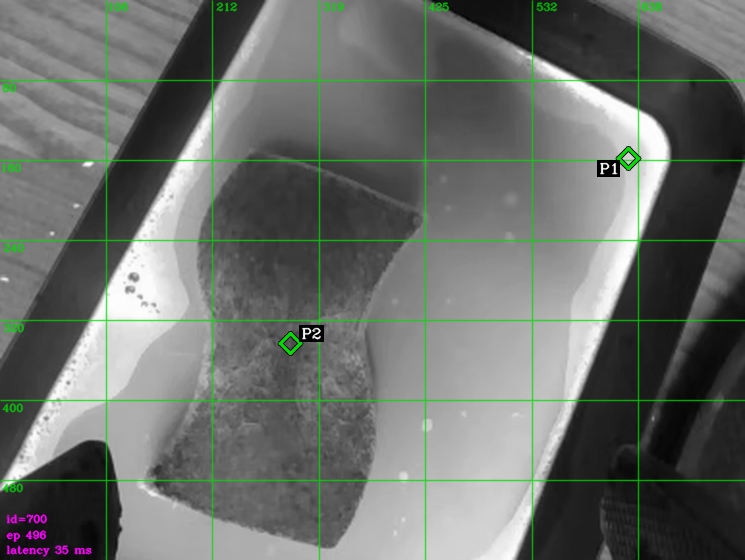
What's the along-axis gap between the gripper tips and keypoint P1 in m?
Approx. 0.168 meters.

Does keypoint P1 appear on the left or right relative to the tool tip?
That's right.

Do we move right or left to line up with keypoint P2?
Left for keypoint P2.

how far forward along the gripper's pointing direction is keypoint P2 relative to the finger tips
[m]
0.092 meters ahead.

